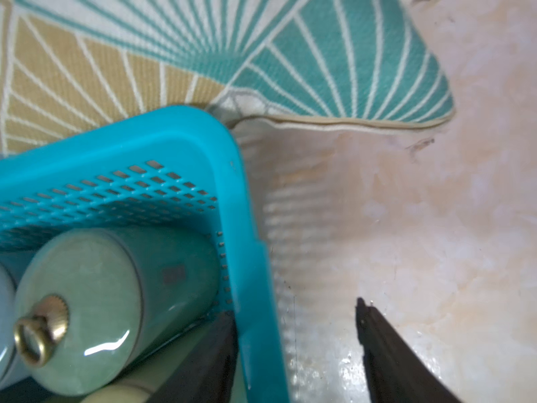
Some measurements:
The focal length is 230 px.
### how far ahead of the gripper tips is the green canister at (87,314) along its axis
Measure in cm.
1.3 centimetres

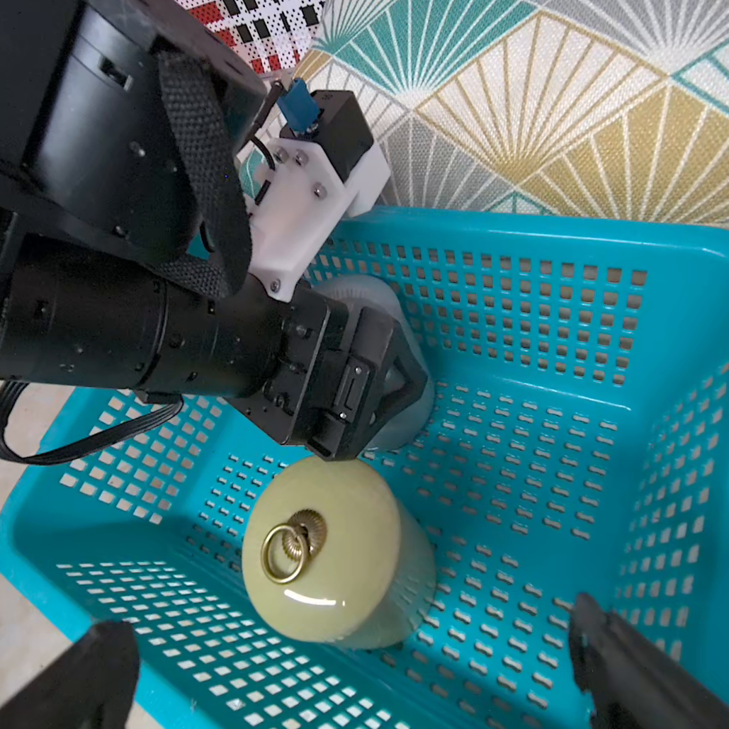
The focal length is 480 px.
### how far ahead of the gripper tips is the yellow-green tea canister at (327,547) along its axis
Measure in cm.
9.9 centimetres

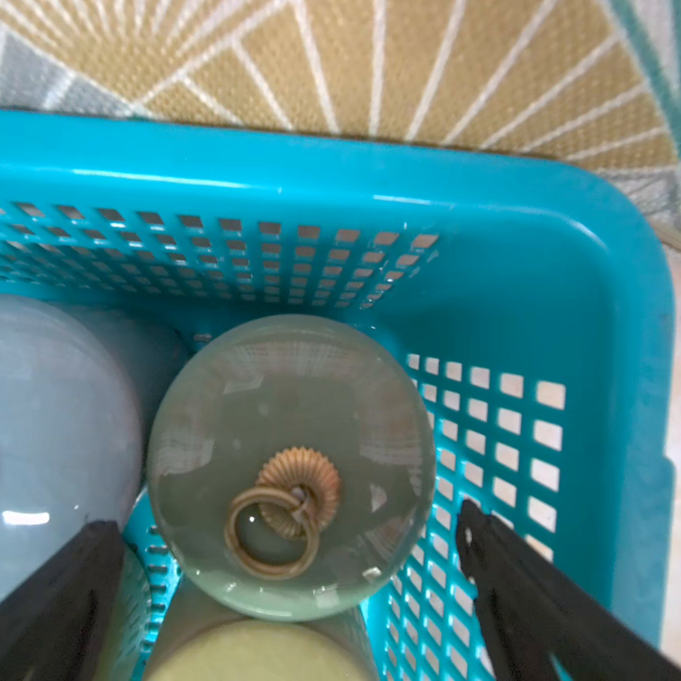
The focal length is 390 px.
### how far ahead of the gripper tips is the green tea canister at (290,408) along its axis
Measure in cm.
2.0 centimetres

